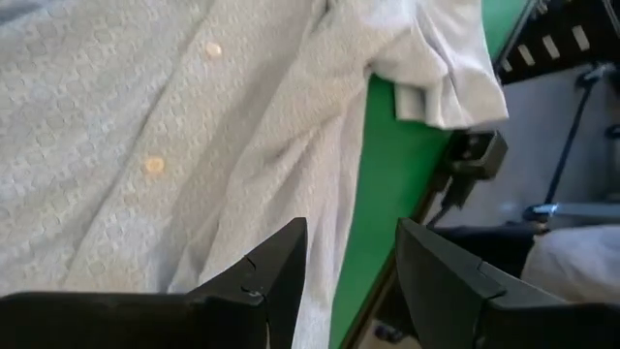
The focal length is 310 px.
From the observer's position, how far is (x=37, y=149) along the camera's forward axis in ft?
0.57

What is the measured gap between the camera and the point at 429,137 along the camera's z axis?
0.33 m

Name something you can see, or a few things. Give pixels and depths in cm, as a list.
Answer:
- button placket (145,145): 19.9 cm

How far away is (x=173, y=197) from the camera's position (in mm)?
207

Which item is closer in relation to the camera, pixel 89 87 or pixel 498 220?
pixel 89 87

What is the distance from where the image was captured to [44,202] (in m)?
0.17

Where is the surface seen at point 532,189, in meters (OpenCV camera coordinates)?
(1.216, 0.064, 1.720)

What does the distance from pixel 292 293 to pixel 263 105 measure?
0.18 meters

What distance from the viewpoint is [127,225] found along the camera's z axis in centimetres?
19.4

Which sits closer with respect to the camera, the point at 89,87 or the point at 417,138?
the point at 89,87

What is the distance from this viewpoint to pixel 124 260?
0.19 meters

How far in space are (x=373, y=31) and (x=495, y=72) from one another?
0.23m

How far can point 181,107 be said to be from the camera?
0.21 meters

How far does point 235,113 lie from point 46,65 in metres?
0.11

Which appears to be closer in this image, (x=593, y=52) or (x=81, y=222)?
(x=81, y=222)

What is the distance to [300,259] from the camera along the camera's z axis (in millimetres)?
91

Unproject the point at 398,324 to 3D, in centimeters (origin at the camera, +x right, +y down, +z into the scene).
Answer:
(8.2, 14.0, 29.8)

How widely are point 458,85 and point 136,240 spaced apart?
326 mm
